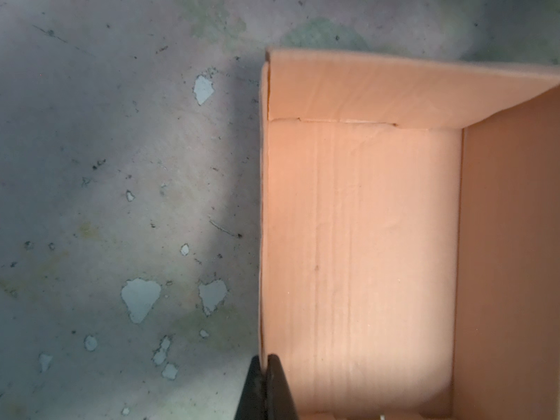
Measured from the camera, the point at [123, 174] is 0.11 meters away.
The point at [296, 16] and the point at [400, 93] are 0.07 meters apart.
The nearer to the camera, of the point at [237, 19] and the point at [400, 93], is the point at [400, 93].
The distance between the camera and the point at [61, 340] comes out to 0.10 meters.
In camera coordinates, the point at [296, 16] has a depth of 0.13 meters.
The z-distance from the camera to the point at [508, 279] is 0.11 meters.
The estimated distance from the point at [237, 19] to the point at [508, 279] is 0.17 meters.
The camera is separated from the point at [369, 208] by 0.12 meters.
